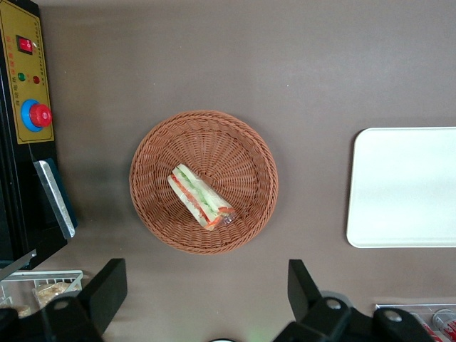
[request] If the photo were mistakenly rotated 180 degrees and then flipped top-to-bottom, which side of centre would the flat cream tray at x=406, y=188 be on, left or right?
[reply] Left
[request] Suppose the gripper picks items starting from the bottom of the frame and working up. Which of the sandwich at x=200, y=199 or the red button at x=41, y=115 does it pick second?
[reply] The red button
